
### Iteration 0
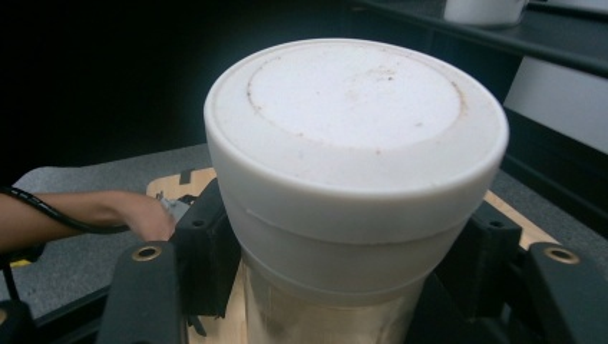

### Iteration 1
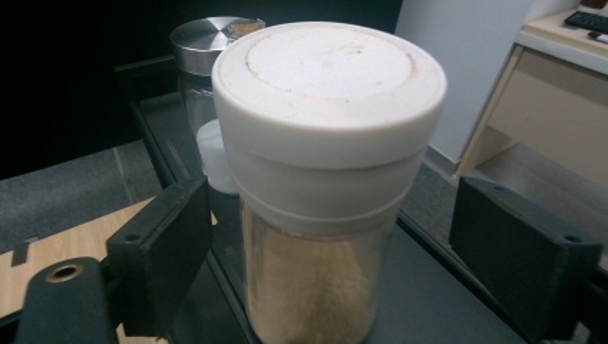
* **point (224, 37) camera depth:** 0.19 metres
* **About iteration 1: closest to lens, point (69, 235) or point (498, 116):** point (69, 235)
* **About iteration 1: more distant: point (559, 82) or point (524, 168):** point (524, 168)
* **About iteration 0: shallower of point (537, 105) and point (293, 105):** point (293, 105)
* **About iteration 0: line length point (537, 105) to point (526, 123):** 0.11 metres
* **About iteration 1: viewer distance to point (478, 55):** 1.56 metres
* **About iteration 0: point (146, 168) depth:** 1.62 metres
